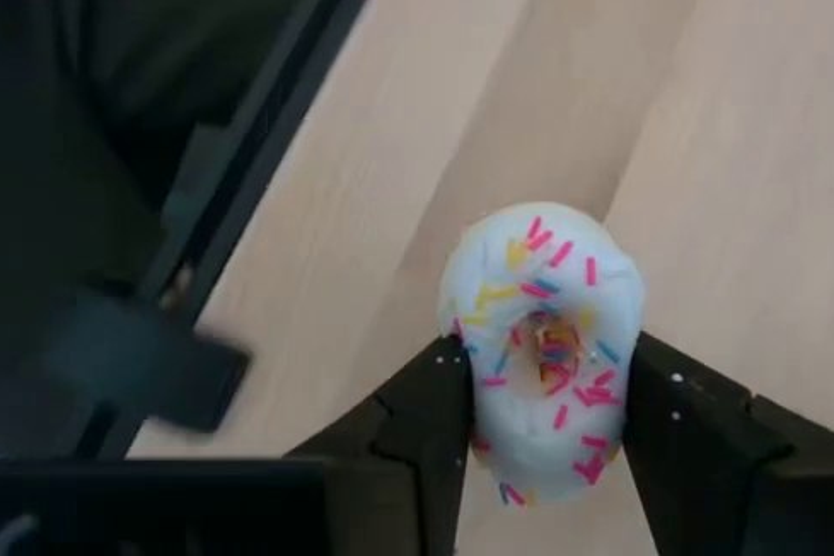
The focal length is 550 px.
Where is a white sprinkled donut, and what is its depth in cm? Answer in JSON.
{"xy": [541, 283], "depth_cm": 9.2}
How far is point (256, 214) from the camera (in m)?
0.150
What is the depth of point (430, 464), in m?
0.063
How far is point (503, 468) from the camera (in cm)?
9.6
